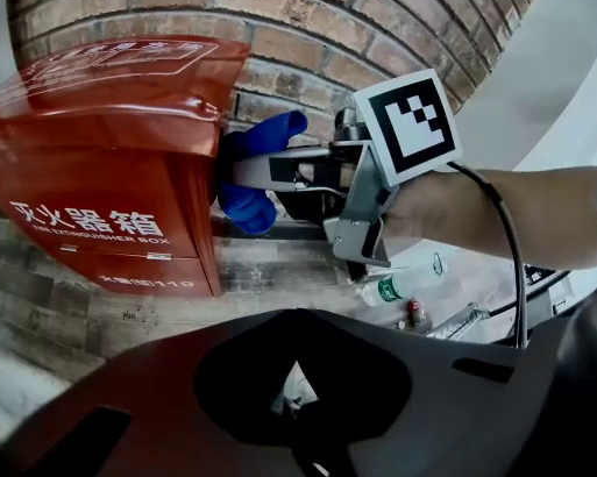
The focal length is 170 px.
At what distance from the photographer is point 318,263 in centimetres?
67.5

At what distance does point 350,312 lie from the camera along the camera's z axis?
0.622 metres

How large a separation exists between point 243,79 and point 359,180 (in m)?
0.267

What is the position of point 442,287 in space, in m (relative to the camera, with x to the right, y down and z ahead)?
(0.866, 0.312, 0.877)

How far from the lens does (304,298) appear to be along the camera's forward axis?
0.588 meters

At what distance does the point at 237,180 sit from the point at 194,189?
47 millimetres

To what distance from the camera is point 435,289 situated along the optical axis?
2.780ft

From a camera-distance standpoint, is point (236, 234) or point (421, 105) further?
point (236, 234)

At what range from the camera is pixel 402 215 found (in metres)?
0.142

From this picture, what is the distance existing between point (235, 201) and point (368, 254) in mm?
143

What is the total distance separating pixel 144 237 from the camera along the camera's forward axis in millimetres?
157

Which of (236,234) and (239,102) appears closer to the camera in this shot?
(239,102)

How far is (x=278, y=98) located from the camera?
0.250 m

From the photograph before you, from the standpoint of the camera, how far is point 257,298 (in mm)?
534

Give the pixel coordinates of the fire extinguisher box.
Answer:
(101, 186)

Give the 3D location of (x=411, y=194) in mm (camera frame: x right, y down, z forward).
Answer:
(93, -35, 127)

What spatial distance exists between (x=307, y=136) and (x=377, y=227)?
0.872 ft

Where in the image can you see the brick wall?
[391, 0]

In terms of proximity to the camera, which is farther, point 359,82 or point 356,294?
point 356,294
